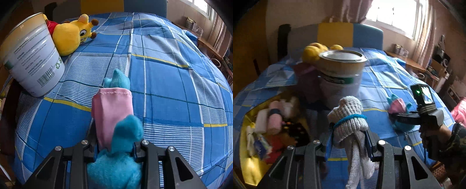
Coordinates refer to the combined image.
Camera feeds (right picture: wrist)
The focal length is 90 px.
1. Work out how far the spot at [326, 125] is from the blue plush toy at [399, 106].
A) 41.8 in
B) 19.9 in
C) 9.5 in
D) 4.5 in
C
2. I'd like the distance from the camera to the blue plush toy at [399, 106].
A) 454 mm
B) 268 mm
B
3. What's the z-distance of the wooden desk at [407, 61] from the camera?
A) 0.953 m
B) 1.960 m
A
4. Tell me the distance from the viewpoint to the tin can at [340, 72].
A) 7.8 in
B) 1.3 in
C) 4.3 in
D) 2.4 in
A
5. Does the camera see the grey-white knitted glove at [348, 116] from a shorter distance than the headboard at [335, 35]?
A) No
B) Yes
B
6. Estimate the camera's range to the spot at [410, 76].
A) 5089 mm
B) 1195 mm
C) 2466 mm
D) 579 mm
D
